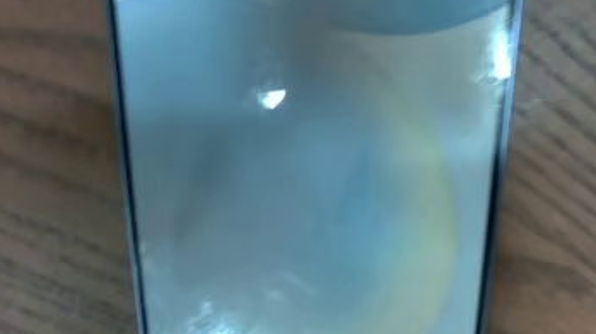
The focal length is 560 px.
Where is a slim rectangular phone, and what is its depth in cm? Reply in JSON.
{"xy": [315, 19], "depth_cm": 10.4}
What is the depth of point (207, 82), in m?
0.107
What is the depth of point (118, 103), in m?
0.110
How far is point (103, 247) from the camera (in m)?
0.127
